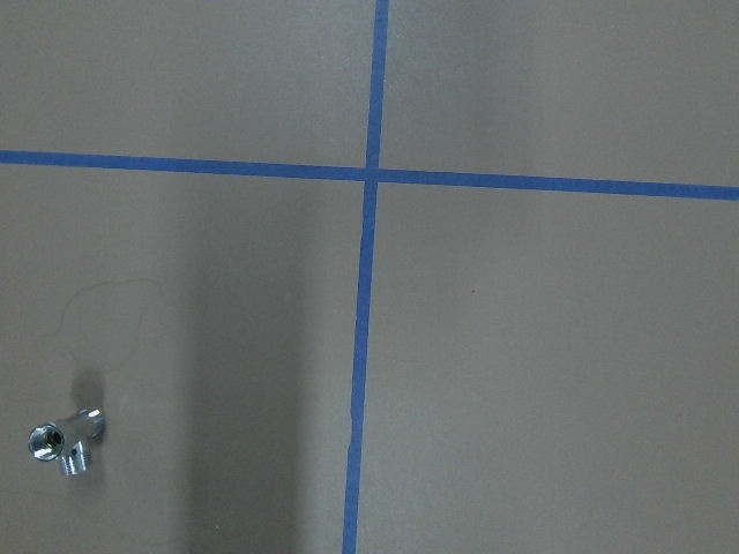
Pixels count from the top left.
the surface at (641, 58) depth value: 40 centimeters
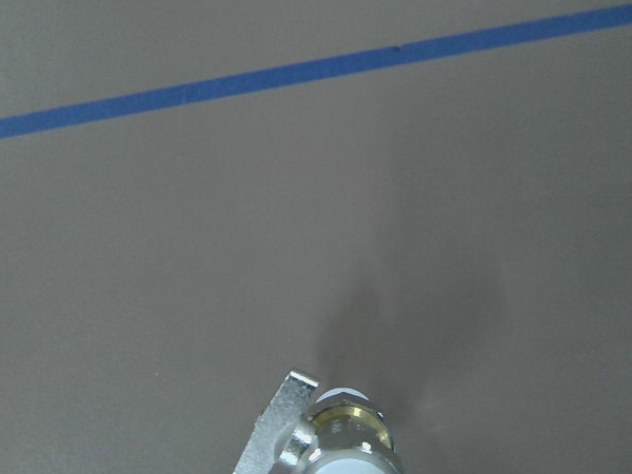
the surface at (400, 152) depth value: 24 centimeters
